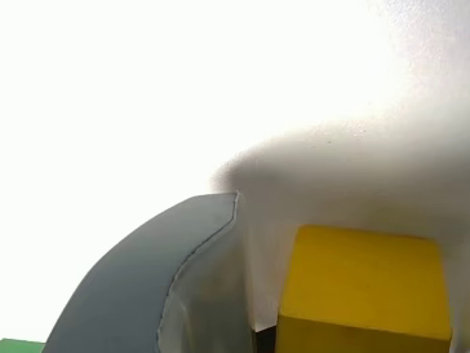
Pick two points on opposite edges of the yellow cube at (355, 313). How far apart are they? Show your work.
True size ~ 4.0 cm
Edge pixels: (279, 309), (449, 318)
Size in the image = sqrt((449 - 279)**2 + (318 - 309)**2) = 170 px
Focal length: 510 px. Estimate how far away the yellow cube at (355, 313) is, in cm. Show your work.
Depth = focal length * true size / size in the image = 510 * 4.0 / 170 = 12.0 cm
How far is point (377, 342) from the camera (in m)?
0.115
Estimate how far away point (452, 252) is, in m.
0.145
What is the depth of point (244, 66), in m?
0.127
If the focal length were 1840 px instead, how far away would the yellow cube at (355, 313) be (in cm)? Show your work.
Depth = focal length * true size / size in the image = 1840 * 4.0 / 170 = 43.3 cm
